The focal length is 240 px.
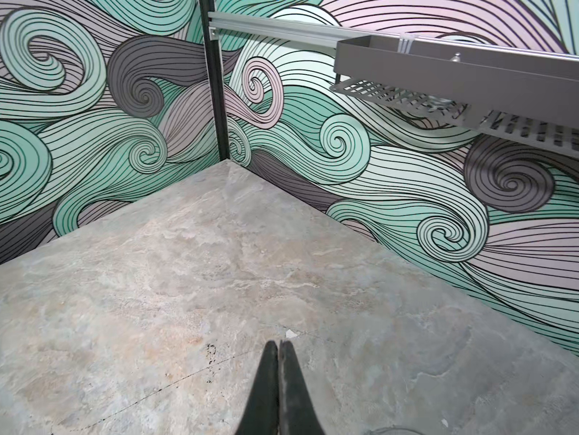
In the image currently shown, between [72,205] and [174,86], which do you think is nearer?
[72,205]

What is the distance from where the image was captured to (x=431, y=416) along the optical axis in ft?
1.22

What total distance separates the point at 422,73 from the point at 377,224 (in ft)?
1.25

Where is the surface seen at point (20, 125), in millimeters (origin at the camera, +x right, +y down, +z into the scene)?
(-561, -178, 478)

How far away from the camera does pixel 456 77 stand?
279 mm

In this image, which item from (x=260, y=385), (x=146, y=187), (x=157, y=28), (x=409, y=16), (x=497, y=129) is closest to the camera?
(x=260, y=385)

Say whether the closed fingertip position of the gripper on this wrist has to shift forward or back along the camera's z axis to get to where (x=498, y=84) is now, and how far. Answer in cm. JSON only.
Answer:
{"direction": "forward", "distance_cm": 16.6}

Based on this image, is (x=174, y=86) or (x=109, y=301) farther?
(x=174, y=86)

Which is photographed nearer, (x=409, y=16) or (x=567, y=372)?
(x=409, y=16)

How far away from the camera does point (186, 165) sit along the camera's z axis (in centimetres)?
82.0

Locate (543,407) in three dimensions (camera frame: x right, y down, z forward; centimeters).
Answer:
(38.5, 27.0, 39.4)

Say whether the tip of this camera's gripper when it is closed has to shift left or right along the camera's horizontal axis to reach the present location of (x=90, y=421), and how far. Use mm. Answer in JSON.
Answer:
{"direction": "left", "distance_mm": 276}

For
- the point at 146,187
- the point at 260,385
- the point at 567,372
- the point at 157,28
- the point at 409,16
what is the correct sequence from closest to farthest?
1. the point at 260,385
2. the point at 409,16
3. the point at 567,372
4. the point at 157,28
5. the point at 146,187

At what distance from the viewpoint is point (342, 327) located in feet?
1.51

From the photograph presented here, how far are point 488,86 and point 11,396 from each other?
731 millimetres

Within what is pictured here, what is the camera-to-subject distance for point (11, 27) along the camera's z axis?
1.367 feet

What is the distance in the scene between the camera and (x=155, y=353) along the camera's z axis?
1.318 feet

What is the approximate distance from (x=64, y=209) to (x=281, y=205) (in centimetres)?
56.6

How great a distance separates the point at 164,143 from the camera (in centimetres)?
72.6

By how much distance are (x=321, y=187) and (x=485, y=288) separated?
1.361 ft

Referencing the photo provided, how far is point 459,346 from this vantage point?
453 millimetres

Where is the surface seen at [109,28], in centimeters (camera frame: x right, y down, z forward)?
(-40.5, -39.5, 52.1)

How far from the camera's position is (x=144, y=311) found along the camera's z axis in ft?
1.48

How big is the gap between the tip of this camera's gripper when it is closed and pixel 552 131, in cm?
34.7

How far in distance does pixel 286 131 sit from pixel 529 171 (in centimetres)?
50.6

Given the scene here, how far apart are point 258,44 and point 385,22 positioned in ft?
1.06

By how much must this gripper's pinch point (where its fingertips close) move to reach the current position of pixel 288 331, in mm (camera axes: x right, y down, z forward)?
(4, 145, 352)
